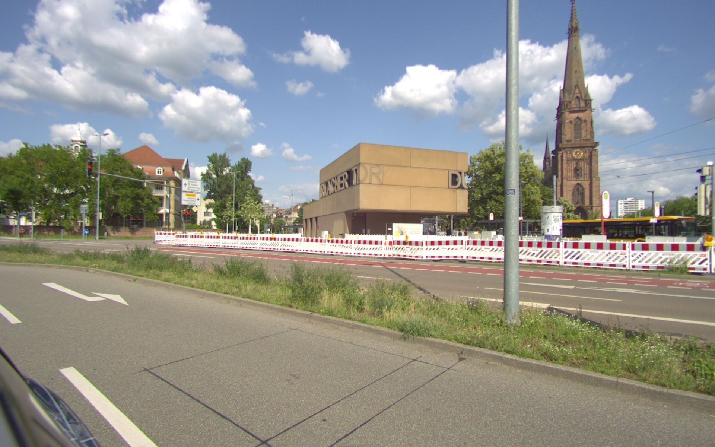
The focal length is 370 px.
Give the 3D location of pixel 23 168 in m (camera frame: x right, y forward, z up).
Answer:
(-65.55, 74.16, 10.36)

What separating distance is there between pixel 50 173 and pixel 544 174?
330 feet

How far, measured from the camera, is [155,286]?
948 centimetres

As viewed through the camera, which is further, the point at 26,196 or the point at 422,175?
the point at 26,196

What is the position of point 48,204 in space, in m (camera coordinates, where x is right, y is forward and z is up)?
(-62.11, 76.10, 3.56)

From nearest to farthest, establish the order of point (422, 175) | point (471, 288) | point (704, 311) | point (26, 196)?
1. point (704, 311)
2. point (471, 288)
3. point (422, 175)
4. point (26, 196)

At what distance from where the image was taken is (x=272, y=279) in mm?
10316

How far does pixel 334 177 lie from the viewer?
3325cm

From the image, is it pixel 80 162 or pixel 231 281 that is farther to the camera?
pixel 80 162

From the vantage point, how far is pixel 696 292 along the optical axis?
883 cm

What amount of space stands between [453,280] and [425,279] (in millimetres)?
871

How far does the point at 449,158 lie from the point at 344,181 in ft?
27.9

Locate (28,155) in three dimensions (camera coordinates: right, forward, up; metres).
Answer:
(-64.50, 74.00, 12.88)

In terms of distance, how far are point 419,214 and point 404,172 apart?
4.41m

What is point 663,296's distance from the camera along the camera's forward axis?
8508 mm

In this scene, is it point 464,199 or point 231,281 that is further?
point 464,199

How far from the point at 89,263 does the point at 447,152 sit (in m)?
23.9

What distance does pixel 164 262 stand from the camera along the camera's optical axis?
1318 centimetres

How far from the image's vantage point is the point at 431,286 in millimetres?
10349

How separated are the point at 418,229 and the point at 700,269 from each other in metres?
17.9

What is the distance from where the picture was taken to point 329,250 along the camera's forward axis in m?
27.2

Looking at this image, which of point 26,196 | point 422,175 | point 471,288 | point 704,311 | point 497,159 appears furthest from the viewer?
point 497,159

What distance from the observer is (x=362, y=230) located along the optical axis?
30413 millimetres
